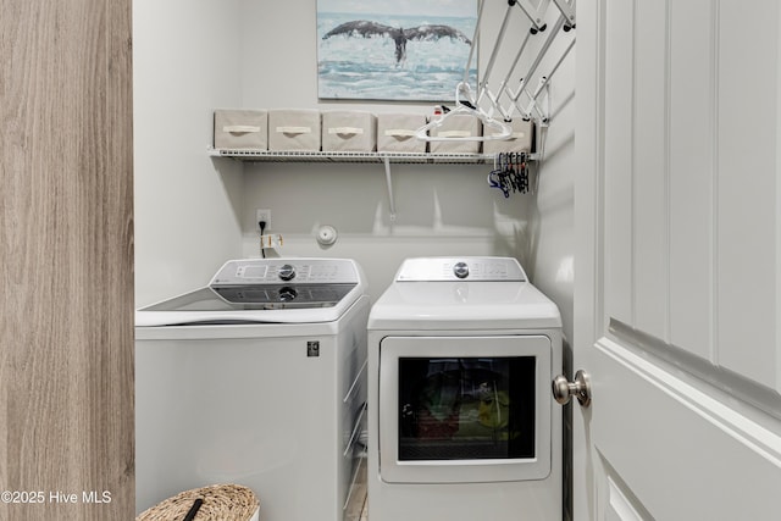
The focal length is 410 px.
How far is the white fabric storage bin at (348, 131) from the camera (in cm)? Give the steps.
Edges: (321, 131), (375, 131)
Actual span ≈ 26.2 cm
Span in the image = 375 - 321 = 54 px
Distance = focal length · actual span / span in the image = 410 · 26.2 / 54 = 198.9 cm
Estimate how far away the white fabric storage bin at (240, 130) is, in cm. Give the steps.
Edges: (213, 130), (267, 130)
Actual span ≈ 26.2 cm
Span in the image = 267 - 213 = 54 px
Distance = focal length · actual span / span in the image = 410 · 26.2 / 54 = 198.9 cm
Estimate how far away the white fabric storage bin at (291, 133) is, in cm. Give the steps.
Edges: (268, 130), (320, 130)
Actual span ≈ 25.5 cm
Span in the image = 320 - 268 = 52 px
Distance = focal length · actual span / span in the image = 410 · 25.5 / 52 = 201.1 cm
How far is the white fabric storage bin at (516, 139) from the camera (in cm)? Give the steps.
Edges: (482, 132), (534, 130)
Actual span ≈ 25.1 cm
Span in the image = √((534 - 482)² + (132 - 130)²) = 52 px
Distance = focal length · actual span / span in the image = 410 · 25.1 / 52 = 197.9 cm
